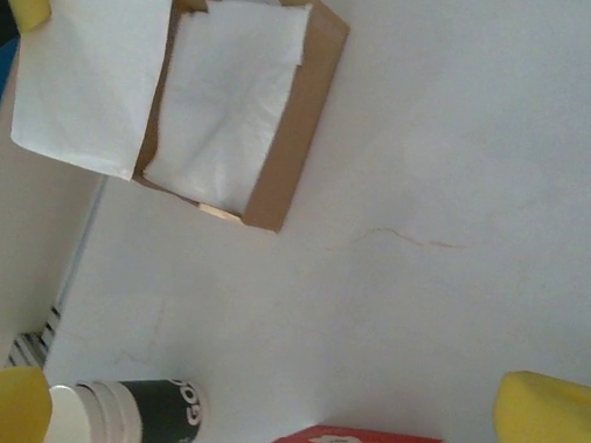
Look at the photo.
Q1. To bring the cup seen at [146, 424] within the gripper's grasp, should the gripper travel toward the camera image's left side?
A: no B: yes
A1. B

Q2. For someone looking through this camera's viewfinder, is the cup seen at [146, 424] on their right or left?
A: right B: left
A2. B

